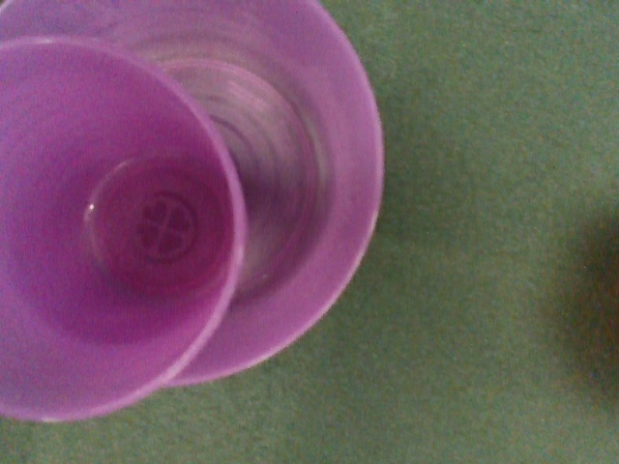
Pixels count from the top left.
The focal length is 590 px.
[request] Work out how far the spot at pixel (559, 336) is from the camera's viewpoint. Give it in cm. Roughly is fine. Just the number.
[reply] 20
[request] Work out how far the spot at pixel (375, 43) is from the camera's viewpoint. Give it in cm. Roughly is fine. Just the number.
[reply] 20
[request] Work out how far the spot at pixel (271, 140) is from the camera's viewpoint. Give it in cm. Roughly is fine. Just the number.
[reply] 20
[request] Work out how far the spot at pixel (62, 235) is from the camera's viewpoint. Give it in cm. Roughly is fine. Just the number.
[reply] 19
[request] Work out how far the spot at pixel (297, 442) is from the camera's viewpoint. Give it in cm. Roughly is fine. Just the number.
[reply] 20
